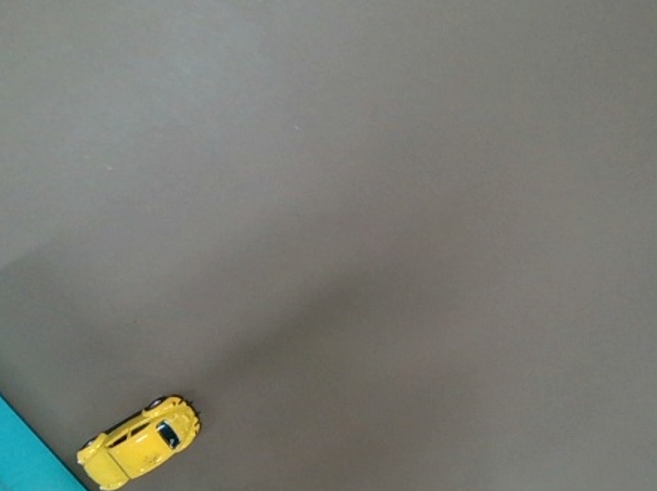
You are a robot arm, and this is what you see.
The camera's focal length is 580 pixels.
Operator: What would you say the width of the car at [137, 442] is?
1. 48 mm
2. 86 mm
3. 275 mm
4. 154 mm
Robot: 1
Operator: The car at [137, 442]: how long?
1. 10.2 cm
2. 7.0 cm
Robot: 1
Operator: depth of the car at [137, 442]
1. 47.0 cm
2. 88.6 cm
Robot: 1
